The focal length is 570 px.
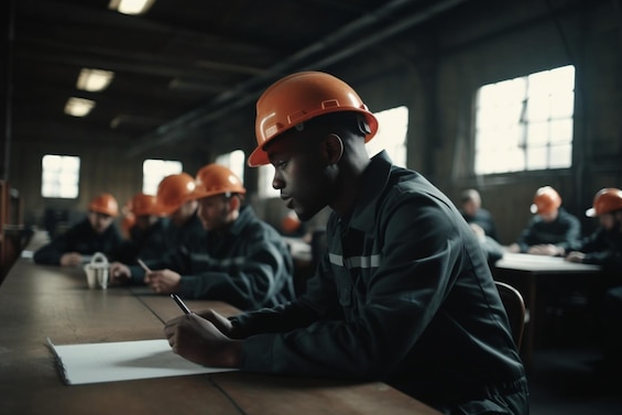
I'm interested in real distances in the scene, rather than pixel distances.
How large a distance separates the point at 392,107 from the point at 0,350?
9.08 meters

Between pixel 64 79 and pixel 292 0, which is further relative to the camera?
pixel 64 79

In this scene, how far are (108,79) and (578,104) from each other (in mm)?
9344

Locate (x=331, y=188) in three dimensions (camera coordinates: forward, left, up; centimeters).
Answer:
(159, -6, 5)

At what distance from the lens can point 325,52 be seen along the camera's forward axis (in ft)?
34.9

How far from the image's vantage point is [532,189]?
7.74m

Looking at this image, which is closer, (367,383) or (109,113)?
(367,383)

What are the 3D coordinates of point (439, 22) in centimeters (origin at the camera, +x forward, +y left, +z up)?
(906, -202, 290)

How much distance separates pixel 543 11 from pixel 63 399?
308 inches

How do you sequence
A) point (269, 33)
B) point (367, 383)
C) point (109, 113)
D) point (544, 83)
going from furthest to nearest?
point (109, 113) → point (269, 33) → point (544, 83) → point (367, 383)

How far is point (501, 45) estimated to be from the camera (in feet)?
26.5

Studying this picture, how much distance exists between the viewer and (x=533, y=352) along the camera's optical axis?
5470 millimetres

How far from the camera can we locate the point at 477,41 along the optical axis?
844 cm

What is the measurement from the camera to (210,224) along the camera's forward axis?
334 cm

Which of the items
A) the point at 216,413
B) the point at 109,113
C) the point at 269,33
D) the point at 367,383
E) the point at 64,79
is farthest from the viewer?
the point at 109,113

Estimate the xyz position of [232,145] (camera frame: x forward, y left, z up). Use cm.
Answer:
(1754, 238, 188)

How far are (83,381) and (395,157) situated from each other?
29.7 feet

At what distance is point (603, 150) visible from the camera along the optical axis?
22.5 feet

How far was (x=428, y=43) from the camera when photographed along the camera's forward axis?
9.18 meters

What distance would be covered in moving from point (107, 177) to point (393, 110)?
1261 cm

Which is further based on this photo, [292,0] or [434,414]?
[292,0]

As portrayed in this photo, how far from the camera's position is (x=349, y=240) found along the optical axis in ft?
5.15

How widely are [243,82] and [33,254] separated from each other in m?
9.12
